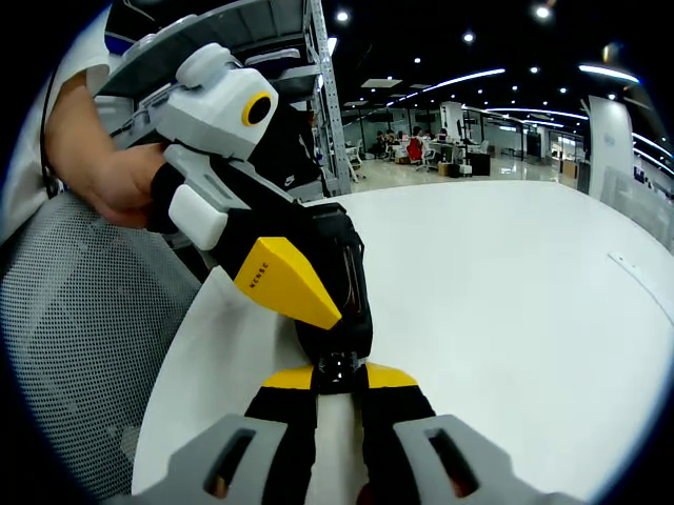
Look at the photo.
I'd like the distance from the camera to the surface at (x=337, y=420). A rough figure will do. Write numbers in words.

Ten centimetres

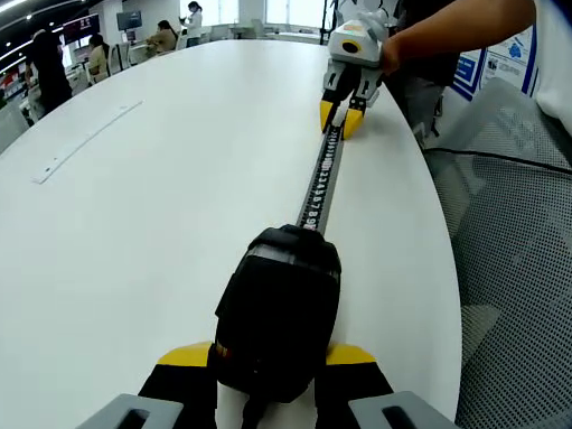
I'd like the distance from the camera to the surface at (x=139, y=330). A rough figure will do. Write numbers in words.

Thirteen centimetres

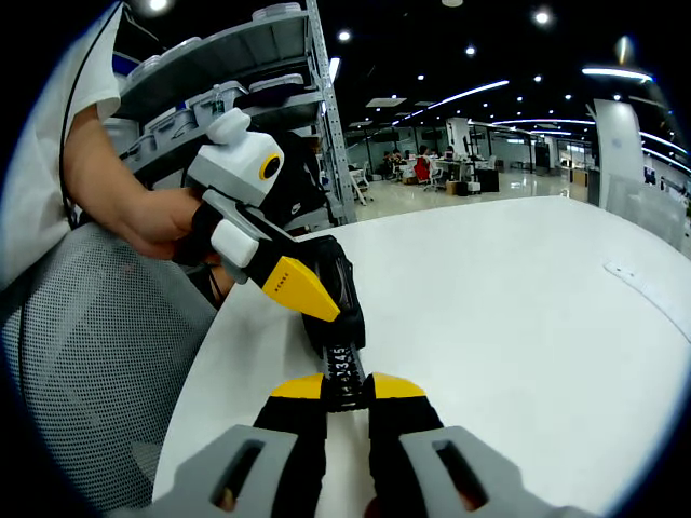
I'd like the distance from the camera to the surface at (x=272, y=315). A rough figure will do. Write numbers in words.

Twenty-six centimetres

